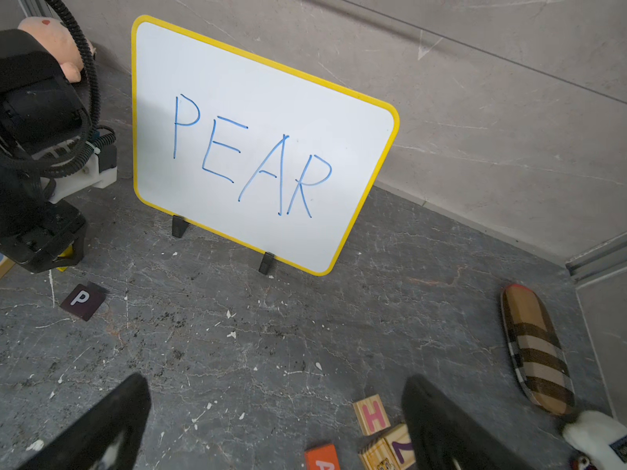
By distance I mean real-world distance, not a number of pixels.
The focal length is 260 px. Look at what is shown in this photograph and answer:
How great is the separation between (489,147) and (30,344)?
26.64 inches

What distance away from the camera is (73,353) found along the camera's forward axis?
0.836ft

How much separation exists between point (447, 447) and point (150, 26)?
379 millimetres

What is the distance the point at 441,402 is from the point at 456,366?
35.4cm

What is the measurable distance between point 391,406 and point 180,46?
1.465 ft

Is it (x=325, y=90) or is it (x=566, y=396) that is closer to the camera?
(x=325, y=90)

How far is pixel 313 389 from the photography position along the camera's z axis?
1.016ft

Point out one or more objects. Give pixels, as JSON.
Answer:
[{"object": "block", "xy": [322, 459]}]

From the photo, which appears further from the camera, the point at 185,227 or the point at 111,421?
the point at 185,227

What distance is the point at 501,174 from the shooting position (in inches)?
19.63

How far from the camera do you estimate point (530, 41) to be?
37.2 cm

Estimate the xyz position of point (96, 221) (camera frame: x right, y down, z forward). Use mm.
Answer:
(-308, -17, 337)

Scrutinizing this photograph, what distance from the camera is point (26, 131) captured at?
15.9 centimetres

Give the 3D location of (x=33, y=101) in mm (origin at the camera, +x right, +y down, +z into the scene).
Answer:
(-196, -88, 160)

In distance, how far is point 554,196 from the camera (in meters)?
0.503

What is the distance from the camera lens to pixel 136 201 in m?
0.371

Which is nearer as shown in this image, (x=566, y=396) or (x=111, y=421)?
(x=111, y=421)

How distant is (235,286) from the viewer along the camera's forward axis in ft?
1.137
